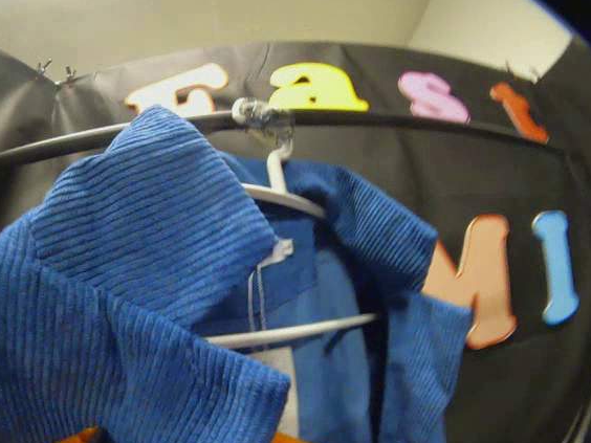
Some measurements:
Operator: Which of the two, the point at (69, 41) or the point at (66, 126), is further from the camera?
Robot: My answer is the point at (69, 41).
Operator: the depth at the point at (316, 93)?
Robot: Depth: 0.753 m.
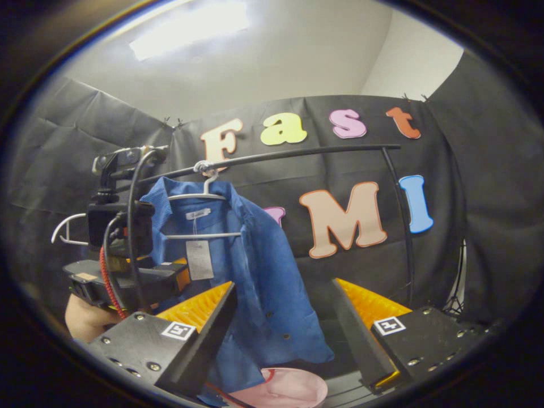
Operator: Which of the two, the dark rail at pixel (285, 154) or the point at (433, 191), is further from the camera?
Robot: My answer is the point at (433, 191).
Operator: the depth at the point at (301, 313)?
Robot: Depth: 0.350 m.
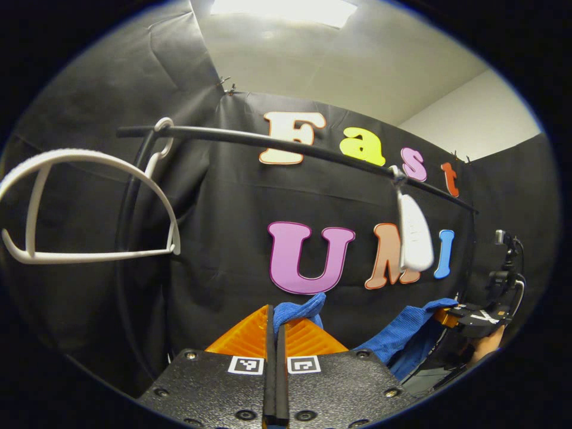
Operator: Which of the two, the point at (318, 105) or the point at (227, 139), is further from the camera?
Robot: My answer is the point at (318, 105).
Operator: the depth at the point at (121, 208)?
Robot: Depth: 0.147 m.
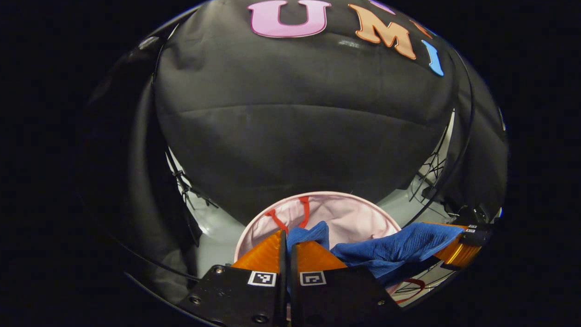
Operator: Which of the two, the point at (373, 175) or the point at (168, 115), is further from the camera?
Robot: My answer is the point at (373, 175).
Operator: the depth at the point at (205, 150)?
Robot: Depth: 0.458 m.
